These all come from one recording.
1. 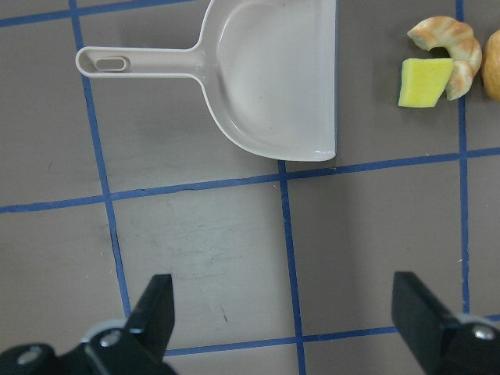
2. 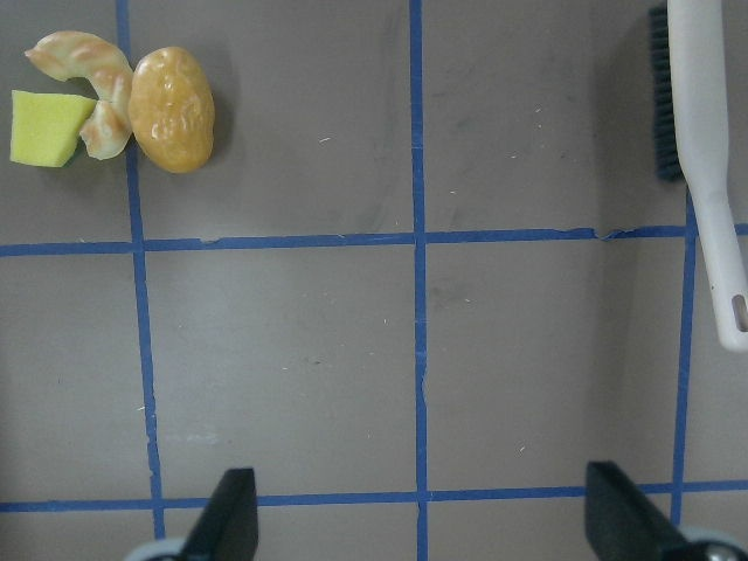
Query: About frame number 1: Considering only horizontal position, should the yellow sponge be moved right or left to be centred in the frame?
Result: Left.
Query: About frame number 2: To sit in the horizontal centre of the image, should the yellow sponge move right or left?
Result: Right.
